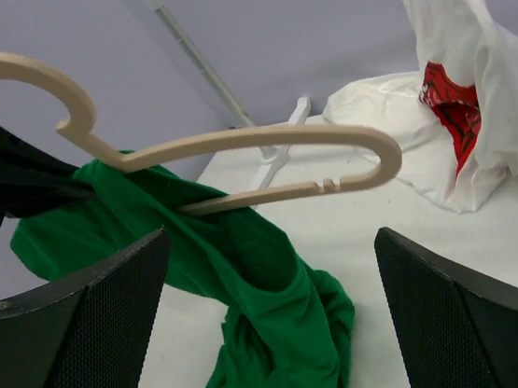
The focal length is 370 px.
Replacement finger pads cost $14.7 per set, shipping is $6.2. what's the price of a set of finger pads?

$14.7 per set

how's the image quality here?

A bit soft, evenly lit

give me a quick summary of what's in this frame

A beige clothes hanger is held over a pale surface with green fabric around it, with white and red cloth behind and dark gripper fingers at the bottom edges.

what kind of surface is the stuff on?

It's a plain white or off-white flat surface.

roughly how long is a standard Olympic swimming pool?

An Olympic swimming pool is 50 metres long.

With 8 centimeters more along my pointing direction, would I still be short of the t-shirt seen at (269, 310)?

no

